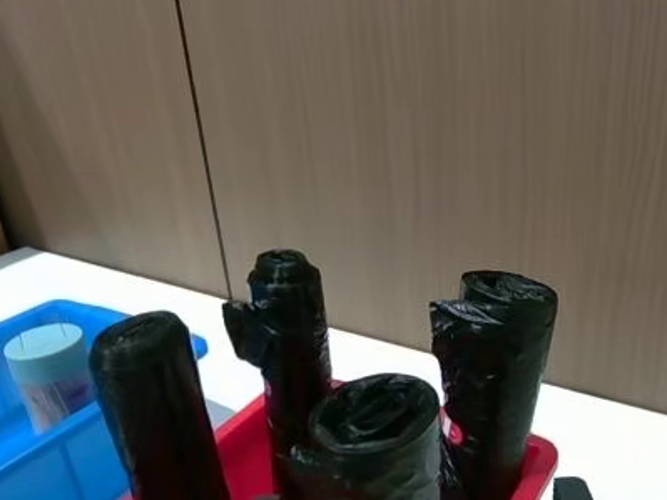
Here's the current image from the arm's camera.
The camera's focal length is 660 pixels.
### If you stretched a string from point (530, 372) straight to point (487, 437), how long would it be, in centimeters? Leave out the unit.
3.8

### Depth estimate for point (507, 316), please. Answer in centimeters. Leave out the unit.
27.8

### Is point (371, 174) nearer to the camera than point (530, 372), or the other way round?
point (530, 372)

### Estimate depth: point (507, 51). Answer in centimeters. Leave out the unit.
44.2

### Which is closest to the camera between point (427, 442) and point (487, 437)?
point (427, 442)

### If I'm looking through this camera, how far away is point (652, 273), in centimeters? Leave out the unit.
42.7

